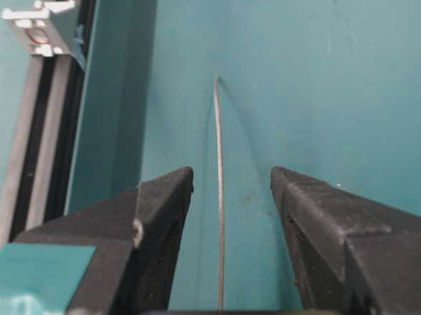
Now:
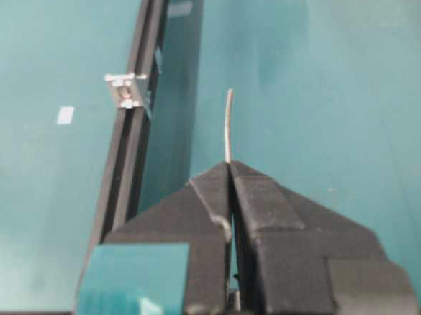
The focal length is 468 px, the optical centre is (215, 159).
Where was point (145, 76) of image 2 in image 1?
[72, 3]
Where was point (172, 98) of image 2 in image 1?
[119, 24]
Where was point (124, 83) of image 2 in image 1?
[35, 23]
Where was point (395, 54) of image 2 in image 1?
out of view
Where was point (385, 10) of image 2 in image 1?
out of view
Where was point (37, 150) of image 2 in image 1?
out of view
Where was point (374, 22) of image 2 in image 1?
out of view
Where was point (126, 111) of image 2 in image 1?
[44, 60]
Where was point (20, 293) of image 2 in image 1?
out of view
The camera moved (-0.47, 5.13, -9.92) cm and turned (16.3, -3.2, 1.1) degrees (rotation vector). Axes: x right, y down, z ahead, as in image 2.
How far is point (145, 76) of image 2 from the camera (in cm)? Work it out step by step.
In image 1: (72, 3)
Lens distortion: small
Without the rotation = (72, 3) rotated by (-16.3, 3.2, -1.1) degrees = (105, 145)
Disparity in y = 145 - 76 = 69 px
Pixels from centre = 145 - 159 = -14 px
Depth = (focal length * move down - pixels from centre * move ahead) / disparity = (468 * 5.13 - (-14) * (-9.92)) / 69 = (2400.84 - 138.88) / 69 = 2261.96 / 69 = 32.8 cm
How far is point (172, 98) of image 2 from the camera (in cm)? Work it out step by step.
In image 1: (119, 24)
Lens distortion: small
Without the rotation = (119, 24) rotated by (-16.3, 3.2, -1.1) degrees = (148, 163)
Disparity in y = 163 - 98 = 65 px
Pixels from centre = 163 - 159 = 4 px
Depth = (focal length * move down - pixels from centre * move ahead) / disparity = (468 * 5.13 - 4 * (-9.92)) / 65 = (2400.84 - (-39.68)) / 65 = 2440.52 / 65 = 37.5 cm
